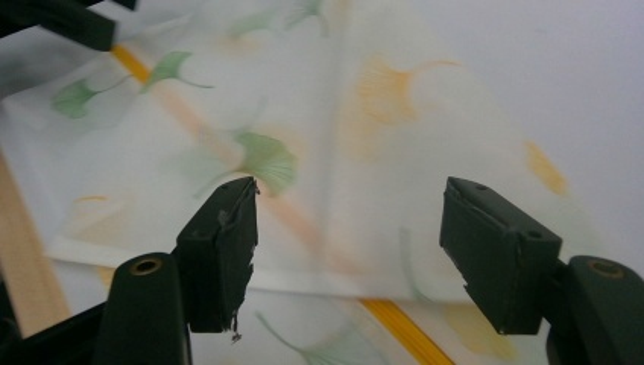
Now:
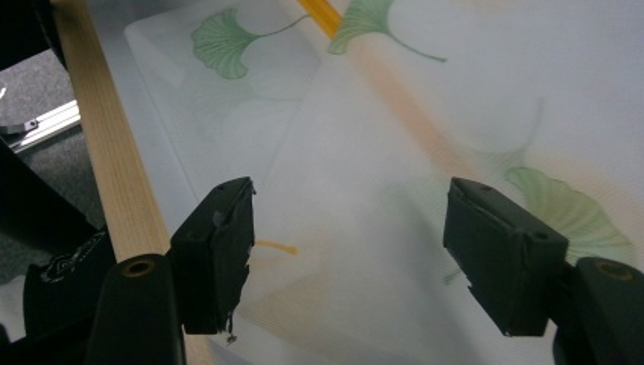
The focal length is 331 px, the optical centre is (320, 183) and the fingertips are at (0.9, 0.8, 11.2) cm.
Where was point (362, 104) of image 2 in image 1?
[157, 118]
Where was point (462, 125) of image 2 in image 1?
[217, 118]
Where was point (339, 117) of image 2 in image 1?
[142, 127]
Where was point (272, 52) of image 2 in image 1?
[106, 99]
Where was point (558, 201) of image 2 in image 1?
[263, 146]
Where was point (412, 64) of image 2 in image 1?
[191, 92]
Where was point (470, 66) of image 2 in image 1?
[226, 87]
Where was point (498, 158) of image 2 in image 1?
[234, 132]
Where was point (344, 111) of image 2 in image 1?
[145, 123]
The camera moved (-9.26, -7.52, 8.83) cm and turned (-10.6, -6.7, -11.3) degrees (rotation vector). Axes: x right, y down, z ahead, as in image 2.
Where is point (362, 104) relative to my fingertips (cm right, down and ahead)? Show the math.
Same point in image 1: (157, 118)
Lens distortion: small
With the camera's turn undone = (157, 118) rotated by (10.6, 6.7, 11.3) degrees = (216, 28)
Shift in x = 216 - 362 = -146 px
Pixels from centre = 216 - 320 = -104 px
Depth = (focal length × move right - pixels from centre × move ahead) / shift = (331 × (-9.26) - (-104) × 8.83) / (-146) = (-3065.06 - (-918.32)) / (-146) = -2146.74 / (-146) = 14.7 cm
Right of the camera = (x - centre x) × depth / focal length = (362 - 320) × 14.7 / 331 = 1.9 cm
Down from the camera = (y - centre y) × depth / focal length = (104 - 183) × 14.7 / 331 = -3.5 cm
Offset = (right, down, depth) - fingertips = (1.9, -3.5, 14.7) - (0.9, 0.8, 11.2) = (1.0, -4.3, 3.5) cm
If I closed now, would that point be between the fingertips? no
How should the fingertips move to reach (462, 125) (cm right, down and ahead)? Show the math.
Same point in image 1: (217, 118)
Lens distortion: small
With the camera's turn undone = (217, 118) rotated by (10.6, 6.7, 11.3) degrees = (274, 38)
Shift in x = 274 - 462 = -188 px
Pixels from centre = 274 - 320 = -46 px
Depth = (focal length × move right - pixels from centre × move ahead) / shift = (331 × (-9.26) - (-46) × 8.83) / (-188) = (-3065.06 - (-406.18)) / (-188) = -2658.88 / (-188) = 14.1 cm
Right of the camera = (x - centre x) × depth / focal length = (462 - 320) × 14.1 / 331 = 6.0 cm
Down from the camera = (y - centre y) × depth / focal length = (125 - 183) × 14.1 / 331 = -2.5 cm
Offset = (right, down, depth) - fingertips = (6.0, -2.5, 14.1) - (0.9, 0.8, 11.2) = (5.1, -3.3, 2.9) cm
If I closed now, would that point be between the fingertips? no
